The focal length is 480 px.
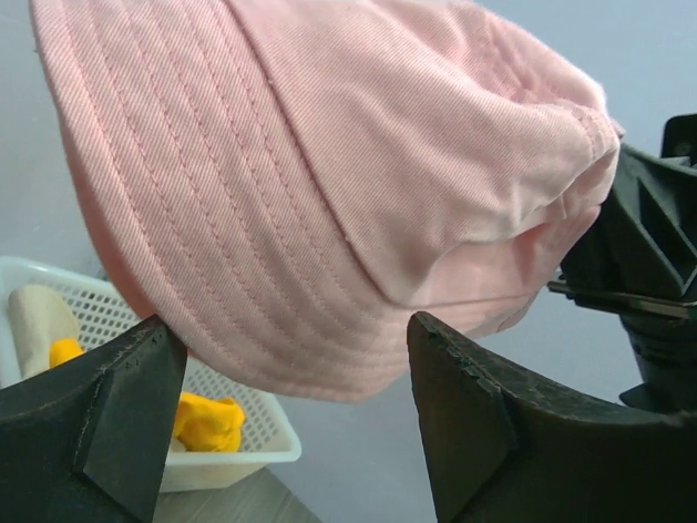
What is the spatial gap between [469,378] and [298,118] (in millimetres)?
73

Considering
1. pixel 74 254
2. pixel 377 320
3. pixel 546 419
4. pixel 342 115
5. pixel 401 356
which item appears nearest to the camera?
pixel 546 419

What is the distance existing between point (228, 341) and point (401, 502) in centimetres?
64.7

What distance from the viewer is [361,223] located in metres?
0.132

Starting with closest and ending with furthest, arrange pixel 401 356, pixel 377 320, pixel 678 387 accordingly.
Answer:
pixel 377 320 < pixel 401 356 < pixel 678 387

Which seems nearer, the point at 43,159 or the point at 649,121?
the point at 43,159

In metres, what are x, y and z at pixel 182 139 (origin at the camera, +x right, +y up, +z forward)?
(-0.039, 0.029, 0.109)

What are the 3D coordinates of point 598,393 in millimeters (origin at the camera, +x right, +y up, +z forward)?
(322, -171, 649)

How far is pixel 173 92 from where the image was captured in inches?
4.26

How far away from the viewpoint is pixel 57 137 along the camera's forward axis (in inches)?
18.28

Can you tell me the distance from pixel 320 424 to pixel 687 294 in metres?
0.555

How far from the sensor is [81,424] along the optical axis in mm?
73

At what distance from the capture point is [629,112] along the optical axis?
2.082 ft

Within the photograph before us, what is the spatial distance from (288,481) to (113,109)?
0.694m

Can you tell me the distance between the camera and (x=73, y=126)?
0.097 metres

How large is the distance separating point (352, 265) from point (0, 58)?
39.7cm

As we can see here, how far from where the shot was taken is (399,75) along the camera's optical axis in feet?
0.426

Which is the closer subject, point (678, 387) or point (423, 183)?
point (423, 183)

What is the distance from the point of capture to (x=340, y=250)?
133 millimetres

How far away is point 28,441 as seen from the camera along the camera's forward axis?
0.059 metres

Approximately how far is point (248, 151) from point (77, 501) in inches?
3.20

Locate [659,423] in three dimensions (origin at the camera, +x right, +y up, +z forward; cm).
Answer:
(2.8, -1.5, 4.6)

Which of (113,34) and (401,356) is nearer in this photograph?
(113,34)
